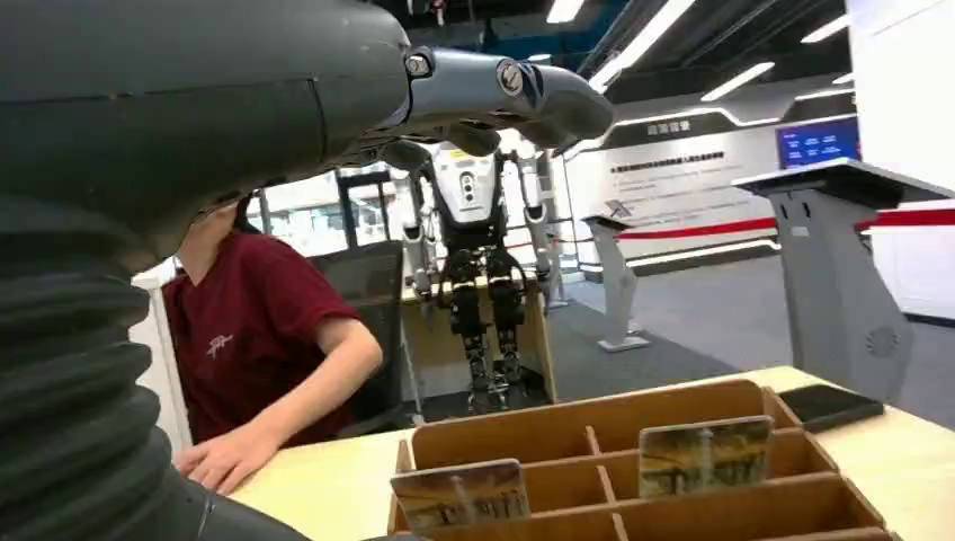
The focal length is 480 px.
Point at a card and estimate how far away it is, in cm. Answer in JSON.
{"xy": [701, 457], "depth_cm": 19.7}
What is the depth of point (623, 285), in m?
2.896
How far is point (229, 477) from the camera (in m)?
0.553
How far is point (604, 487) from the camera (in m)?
0.215
